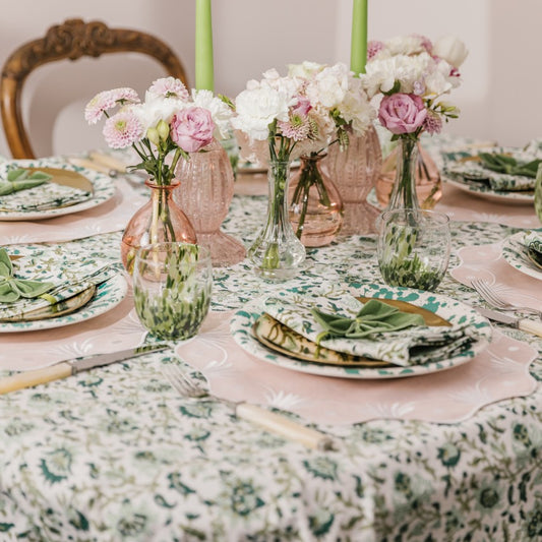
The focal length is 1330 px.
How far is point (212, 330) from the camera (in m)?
1.49
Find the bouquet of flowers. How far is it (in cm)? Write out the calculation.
Position in the image: (160, 148)
Edges: (131, 271), (164, 77)
Size in pixels = √((164 - 131)² + (271 - 77)²) = 197 px
Actual size ≈ 22.9 cm
Distance = focal length × actual size / size in pixels = 1330 × 22.9 / 197 = 154.6 cm
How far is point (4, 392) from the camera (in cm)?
133.0
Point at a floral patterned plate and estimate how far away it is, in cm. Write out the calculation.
Position in the image: (365, 372)
Edges: (237, 342), (489, 327)
Size in pixels = √((489 - 237)² + (342 - 327)²) = 252 px
Actual size ≈ 27.4 cm
Distance = focal length × actual size / size in pixels = 1330 × 27.4 / 252 = 144.6 cm
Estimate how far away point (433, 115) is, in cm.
175.0
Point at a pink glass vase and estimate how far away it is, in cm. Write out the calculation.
Position in the image: (209, 201)
Edges: (199, 153), (223, 264)
Size in pixels = √((223 - 199)² + (264 - 153)²) = 114 px
Actual size ≈ 14.9 cm
Distance = focal length × actual size / size in pixels = 1330 × 14.9 / 114 = 173.8 cm
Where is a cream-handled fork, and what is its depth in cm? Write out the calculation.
Position in the image: (251, 412)
Edges: (162, 371), (333, 448)
Size in pixels = √((333 - 162)² + (448 - 371)²) = 188 px
Actual size ≈ 17.8 cm
Distance = focal length × actual size / size in pixels = 1330 × 17.8 / 188 = 125.9 cm
